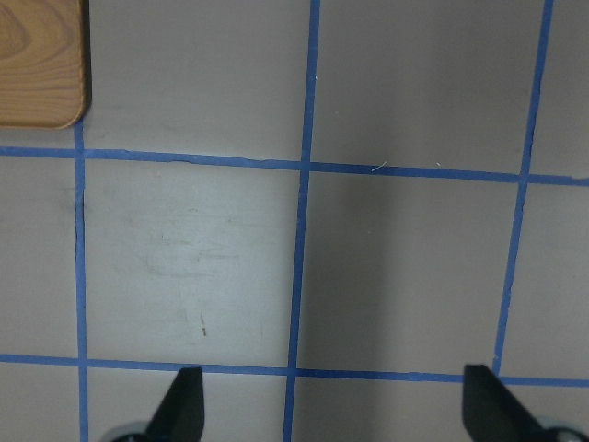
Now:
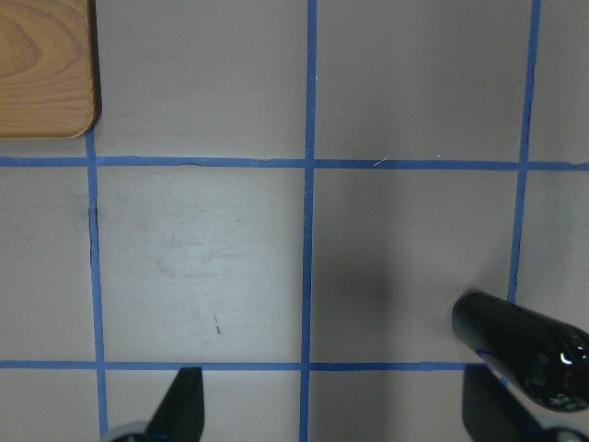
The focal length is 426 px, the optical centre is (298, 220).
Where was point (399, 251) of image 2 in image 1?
[393, 260]
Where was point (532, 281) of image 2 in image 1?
[526, 296]
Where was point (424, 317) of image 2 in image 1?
[415, 327]
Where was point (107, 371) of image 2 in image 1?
[89, 368]
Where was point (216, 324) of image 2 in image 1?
[203, 326]
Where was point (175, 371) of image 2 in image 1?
[162, 371]
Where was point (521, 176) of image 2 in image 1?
[521, 188]
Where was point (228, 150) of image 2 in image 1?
[222, 148]
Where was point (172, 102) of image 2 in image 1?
[165, 96]
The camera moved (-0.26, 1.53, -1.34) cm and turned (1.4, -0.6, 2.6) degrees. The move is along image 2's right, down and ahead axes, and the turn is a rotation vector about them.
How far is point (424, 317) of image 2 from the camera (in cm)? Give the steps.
In image 1: (415, 327)
Lens distortion: small
Corrected for the turn = (415, 327) rotated by (-1.4, 0.6, -2.6) degrees = (426, 333)
Parallax in y = 333 - 317 = 16 px
Pixels from centre = 333 - 220 = 113 px
Depth = (focal length * move down - pixels from centre * move ahead) / parallax = (426 * 1.53 - 113 * (-1.34)) / 16 = (651.78 - (-151.42)) / 16 = 803.2 / 16 = 50.2 cm
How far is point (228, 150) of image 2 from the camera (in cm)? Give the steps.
In image 1: (222, 148)
Lens distortion: small
Corrected for the turn = (222, 148) rotated by (-1.4, 0.6, -2.6) degrees = (224, 162)
Parallax in y = 162 - 150 = 12 px
Pixels from centre = 162 - 220 = -58 px
Depth = (focal length * move down - pixels from centre * move ahead) / parallax = (426 * 1.53 - (-58) * (-1.34)) / 12 = (651.78 - 77.72) / 12 = 574.06 / 12 = 47.8 cm
